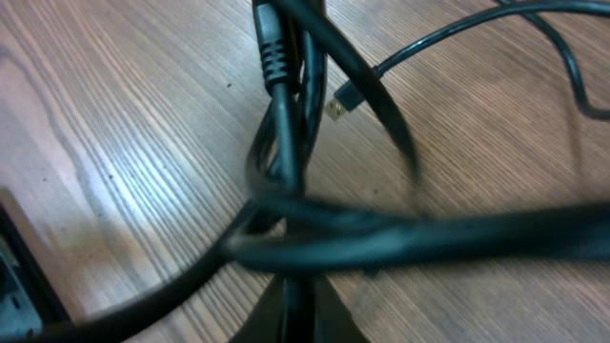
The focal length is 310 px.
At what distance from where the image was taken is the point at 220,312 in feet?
0.89

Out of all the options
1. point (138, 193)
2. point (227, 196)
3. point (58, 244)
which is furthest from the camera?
point (58, 244)

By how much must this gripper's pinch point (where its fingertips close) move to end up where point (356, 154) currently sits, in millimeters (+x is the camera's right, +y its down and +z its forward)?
(45, -48, 158)

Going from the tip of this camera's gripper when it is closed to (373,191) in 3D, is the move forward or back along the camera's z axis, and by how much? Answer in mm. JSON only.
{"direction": "forward", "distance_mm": 152}

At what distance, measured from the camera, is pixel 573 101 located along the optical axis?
0.22m

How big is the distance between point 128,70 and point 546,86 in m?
0.38

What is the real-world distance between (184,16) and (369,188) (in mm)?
251

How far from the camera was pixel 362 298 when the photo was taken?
0.792 ft

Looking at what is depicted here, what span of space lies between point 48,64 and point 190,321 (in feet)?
1.10

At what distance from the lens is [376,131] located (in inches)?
9.86

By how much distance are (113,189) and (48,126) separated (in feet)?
0.40

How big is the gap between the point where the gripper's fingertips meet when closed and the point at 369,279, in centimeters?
16.3

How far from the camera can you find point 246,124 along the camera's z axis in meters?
0.28

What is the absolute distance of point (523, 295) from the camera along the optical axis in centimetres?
21.3

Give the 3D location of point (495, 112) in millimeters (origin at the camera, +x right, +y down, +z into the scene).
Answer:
(144, -43, 229)

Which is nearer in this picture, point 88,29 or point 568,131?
point 568,131

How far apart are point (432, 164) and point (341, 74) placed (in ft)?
0.34

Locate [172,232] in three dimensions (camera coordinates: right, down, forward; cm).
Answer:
(-12.2, 5.9, 29.2)

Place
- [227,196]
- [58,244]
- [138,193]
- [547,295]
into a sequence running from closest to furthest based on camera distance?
1. [547,295]
2. [227,196]
3. [138,193]
4. [58,244]

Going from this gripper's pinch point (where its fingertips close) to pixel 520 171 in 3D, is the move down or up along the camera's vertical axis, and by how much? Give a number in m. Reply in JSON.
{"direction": "up", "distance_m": 0.034}

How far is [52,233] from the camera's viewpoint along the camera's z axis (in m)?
0.33

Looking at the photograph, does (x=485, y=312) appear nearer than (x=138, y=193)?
Yes

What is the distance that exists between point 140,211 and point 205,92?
134 mm

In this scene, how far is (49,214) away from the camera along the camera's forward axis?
0.34 m

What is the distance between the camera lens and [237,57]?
0.954ft

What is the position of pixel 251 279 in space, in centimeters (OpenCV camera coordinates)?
(-4.4, 9.4, 26.7)

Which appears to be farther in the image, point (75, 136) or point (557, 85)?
point (75, 136)
